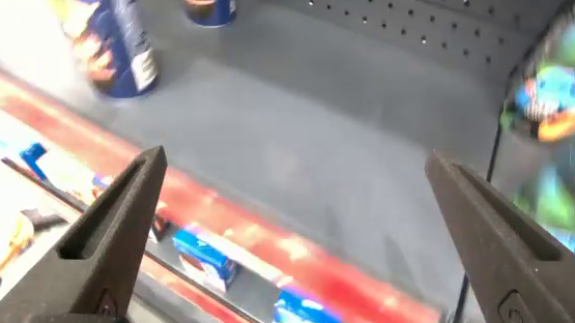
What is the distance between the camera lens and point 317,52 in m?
0.415

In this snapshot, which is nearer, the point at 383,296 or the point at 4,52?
the point at 383,296

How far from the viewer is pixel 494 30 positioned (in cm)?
38.0

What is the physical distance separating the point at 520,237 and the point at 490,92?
0.364 metres

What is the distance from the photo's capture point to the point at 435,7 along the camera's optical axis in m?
0.392

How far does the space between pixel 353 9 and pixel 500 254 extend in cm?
40.8

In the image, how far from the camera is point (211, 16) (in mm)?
425

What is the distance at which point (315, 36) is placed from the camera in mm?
432

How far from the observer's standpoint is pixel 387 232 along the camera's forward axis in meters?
0.273

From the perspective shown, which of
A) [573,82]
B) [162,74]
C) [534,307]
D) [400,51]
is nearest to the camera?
[534,307]

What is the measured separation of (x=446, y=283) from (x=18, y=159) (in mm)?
820

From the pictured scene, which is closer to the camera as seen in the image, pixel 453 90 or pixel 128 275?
pixel 128 275

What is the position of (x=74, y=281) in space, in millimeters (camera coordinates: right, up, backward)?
(-44, -25, -67)

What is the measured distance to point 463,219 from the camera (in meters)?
0.101

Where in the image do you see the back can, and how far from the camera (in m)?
(207, 3), 0.413 m

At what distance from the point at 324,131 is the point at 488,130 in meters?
0.170

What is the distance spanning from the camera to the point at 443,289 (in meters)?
0.249

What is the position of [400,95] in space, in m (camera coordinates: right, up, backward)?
(0.124, 0.072, -0.377)
